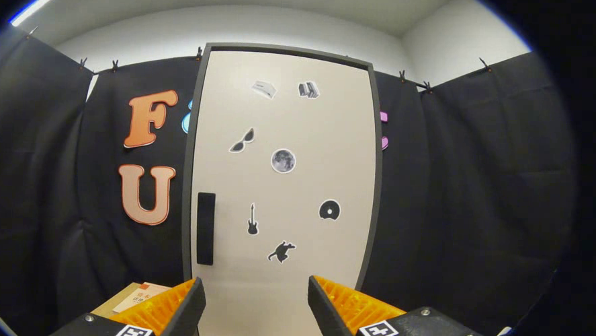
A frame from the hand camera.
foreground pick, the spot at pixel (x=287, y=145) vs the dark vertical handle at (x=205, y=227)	The dark vertical handle at (x=205, y=227).
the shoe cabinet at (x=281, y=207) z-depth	360 mm.
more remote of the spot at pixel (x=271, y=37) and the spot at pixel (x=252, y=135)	The spot at pixel (x=271, y=37).
